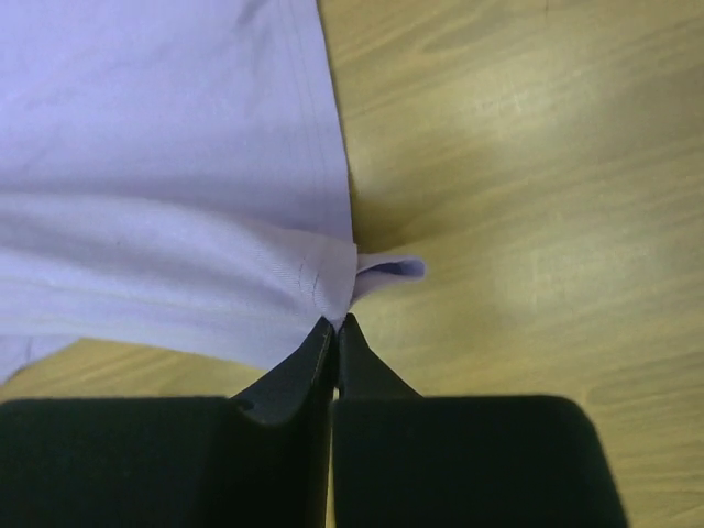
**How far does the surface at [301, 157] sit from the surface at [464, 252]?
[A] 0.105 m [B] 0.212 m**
A

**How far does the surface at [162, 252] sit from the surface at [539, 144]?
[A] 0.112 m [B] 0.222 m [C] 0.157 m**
B

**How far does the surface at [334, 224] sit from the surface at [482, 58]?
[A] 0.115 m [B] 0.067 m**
A

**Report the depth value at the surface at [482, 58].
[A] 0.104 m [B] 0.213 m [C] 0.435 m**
B

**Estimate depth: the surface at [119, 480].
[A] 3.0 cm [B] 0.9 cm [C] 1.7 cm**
A

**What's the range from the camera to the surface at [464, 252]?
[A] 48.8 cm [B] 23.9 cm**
B

